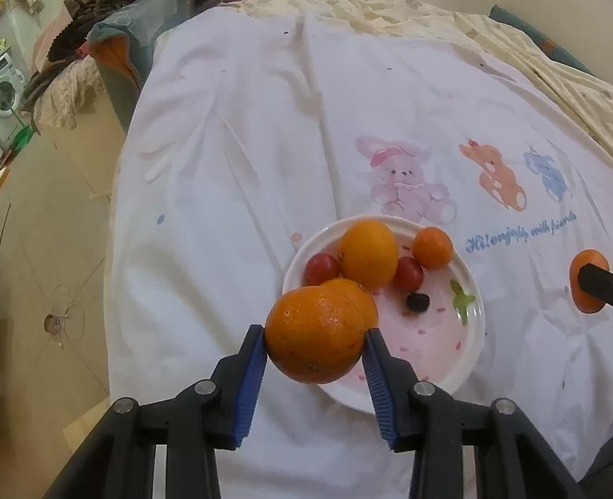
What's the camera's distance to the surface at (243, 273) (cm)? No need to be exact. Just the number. 25
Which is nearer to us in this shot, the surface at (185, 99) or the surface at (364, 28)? surface at (185, 99)
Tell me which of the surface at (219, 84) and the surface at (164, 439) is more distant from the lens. surface at (219, 84)
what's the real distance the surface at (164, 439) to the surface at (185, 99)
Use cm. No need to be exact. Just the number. 41
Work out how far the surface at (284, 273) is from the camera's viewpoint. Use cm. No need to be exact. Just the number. 26
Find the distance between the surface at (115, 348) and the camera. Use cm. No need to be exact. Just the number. 22
